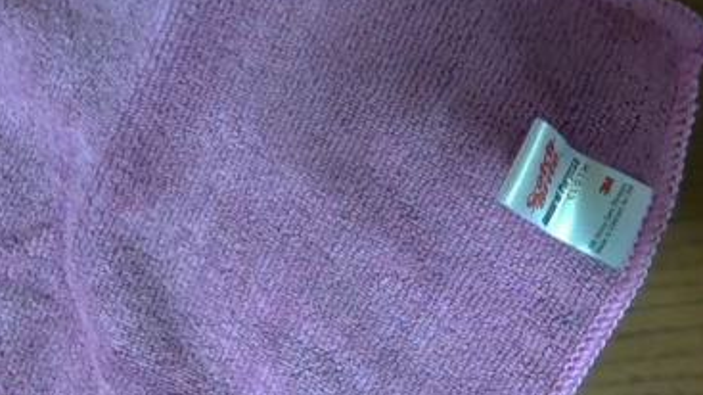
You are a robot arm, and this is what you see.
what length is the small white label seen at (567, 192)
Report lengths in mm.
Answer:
Around 33 mm.
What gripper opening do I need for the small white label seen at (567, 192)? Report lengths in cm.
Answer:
Around 2.0 cm.
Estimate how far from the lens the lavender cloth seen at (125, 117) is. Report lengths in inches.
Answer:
Around 7.0 in.
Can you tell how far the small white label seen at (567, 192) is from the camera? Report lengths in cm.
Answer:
Around 15.0 cm.
